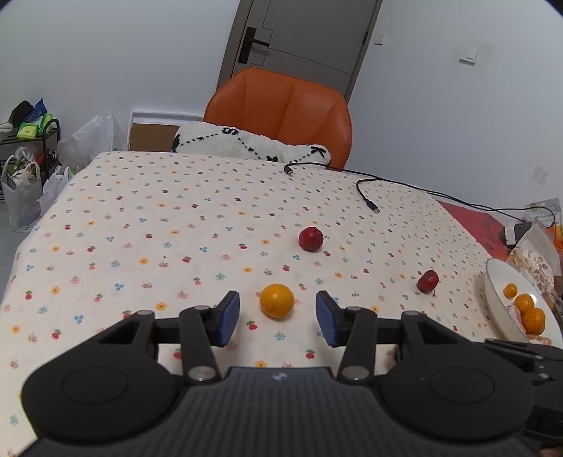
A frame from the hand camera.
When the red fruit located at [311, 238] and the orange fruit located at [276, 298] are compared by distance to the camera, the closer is the orange fruit.
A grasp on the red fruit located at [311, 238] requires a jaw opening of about 2.6 centimeters.
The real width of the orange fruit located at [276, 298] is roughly 2.5 centimeters.
